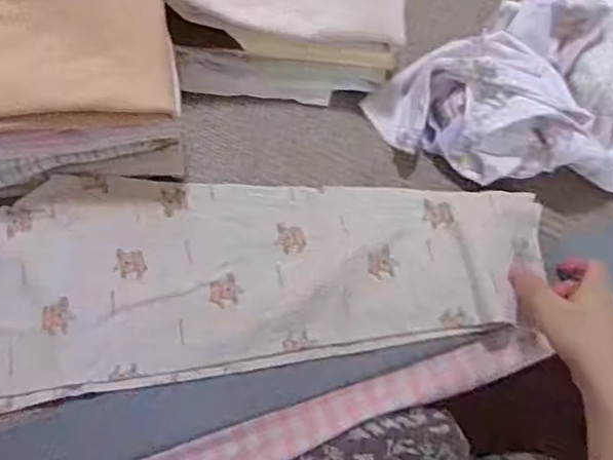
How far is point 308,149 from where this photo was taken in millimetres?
600

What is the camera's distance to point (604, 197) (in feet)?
2.002

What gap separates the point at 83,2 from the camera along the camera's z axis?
495mm

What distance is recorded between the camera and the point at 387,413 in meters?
0.532

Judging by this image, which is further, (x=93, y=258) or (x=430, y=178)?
(x=430, y=178)

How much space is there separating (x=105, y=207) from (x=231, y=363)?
17.8cm

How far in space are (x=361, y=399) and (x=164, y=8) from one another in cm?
37.3

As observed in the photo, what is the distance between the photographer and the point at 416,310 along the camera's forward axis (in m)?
0.553

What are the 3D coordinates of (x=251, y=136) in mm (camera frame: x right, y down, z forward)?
(-55, -90, 590)

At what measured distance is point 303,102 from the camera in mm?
611

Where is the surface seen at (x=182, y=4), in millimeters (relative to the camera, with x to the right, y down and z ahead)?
(-108, -194, 521)

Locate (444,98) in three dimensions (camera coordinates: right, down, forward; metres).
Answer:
(0.124, -0.122, 0.588)

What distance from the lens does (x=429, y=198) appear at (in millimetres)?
584

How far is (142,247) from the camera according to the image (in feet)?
1.749

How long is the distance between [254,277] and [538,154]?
0.276 m

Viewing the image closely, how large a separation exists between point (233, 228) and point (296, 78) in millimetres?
164

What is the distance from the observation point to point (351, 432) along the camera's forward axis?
0.519 meters

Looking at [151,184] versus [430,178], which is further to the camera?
[430,178]

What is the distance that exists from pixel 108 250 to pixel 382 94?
11.82 inches

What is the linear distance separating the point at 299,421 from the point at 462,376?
14.5 centimetres
